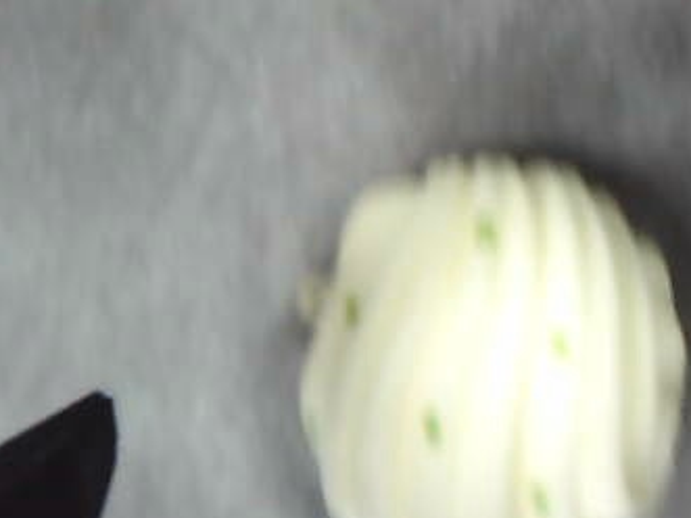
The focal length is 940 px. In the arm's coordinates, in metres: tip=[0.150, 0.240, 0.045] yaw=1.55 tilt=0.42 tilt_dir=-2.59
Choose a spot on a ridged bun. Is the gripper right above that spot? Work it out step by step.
Ridged bun: at (493, 370)
Spot straight below the gripper: (437, 421)
Error right in the picture: about 0.009 m
Error up in the picture: about 0.009 m
Picture right, in the arm's axes = (cos(yaw), sin(yaw)) = (cos(1.55), sin(1.55)) = (0.021, 1.000)
Picture up, in the arm's axes = (-sin(yaw), cos(yaw)) = (-1.000, 0.021)
Move = error right * picture right + error up * picture up = 0.009 * (0.021, 1.000) + 0.009 * (-1.000, 0.021) = (-0.009, 0.009) m
Goal = tip + move = (0.150, 0.240) + (-0.009, 0.009) = (0.141, 0.249) m
Length of the move = sqrt((-0.009)^2 + 0.009^2) = 0.013 m
Lined up (within 0.02 m)? 0.013 < 0.02, so yes
